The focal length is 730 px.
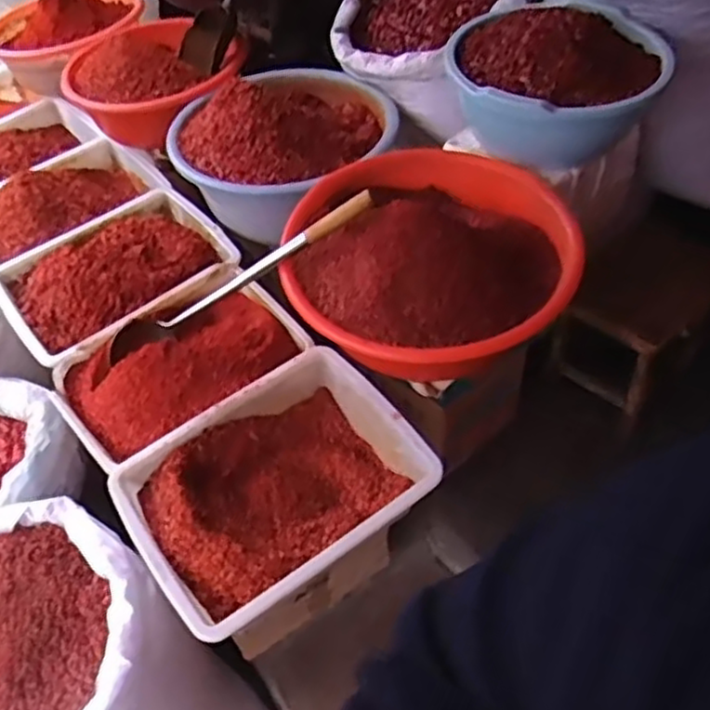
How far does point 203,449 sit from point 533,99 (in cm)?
71.8

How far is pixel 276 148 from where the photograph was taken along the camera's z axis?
4.124 ft

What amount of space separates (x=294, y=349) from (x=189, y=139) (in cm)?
46.8

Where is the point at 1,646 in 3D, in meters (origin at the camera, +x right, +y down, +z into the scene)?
(-0.455, 0.375, 0.921)

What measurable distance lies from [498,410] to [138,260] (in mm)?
715

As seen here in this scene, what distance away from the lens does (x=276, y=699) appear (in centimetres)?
132.3

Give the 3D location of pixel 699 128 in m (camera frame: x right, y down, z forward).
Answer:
(0.568, -0.373, 1.221)

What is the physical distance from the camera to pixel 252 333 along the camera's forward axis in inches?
47.17

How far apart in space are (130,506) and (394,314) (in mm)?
465

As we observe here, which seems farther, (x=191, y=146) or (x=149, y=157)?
(x=149, y=157)

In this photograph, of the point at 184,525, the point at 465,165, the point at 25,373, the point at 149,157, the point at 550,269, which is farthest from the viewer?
the point at 149,157

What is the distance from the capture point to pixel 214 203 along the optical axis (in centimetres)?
137.4

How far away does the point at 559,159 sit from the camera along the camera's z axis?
1215 millimetres

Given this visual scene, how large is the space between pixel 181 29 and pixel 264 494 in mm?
1137

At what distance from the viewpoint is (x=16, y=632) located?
0.93 meters

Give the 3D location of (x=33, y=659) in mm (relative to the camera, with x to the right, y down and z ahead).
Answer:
(-414, 393, 924)

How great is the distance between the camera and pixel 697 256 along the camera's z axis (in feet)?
4.35

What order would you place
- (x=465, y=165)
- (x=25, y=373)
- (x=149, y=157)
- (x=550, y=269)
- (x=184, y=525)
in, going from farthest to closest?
(x=149, y=157) > (x=25, y=373) > (x=465, y=165) > (x=550, y=269) > (x=184, y=525)

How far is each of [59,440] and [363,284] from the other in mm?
546

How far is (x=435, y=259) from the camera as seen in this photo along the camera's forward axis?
1.05 m

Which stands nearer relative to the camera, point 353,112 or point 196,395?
point 196,395

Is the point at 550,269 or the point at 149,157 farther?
the point at 149,157

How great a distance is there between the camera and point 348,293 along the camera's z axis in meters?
1.08
